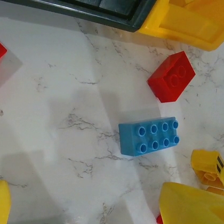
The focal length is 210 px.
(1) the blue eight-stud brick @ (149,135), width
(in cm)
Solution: 3.2 cm
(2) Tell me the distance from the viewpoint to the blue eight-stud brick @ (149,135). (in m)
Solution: 0.204 m
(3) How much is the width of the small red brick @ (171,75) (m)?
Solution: 0.036 m
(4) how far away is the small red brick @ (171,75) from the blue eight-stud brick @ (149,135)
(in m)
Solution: 0.068 m
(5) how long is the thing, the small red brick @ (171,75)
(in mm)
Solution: 52 mm
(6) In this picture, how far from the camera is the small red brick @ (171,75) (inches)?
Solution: 8.5 in
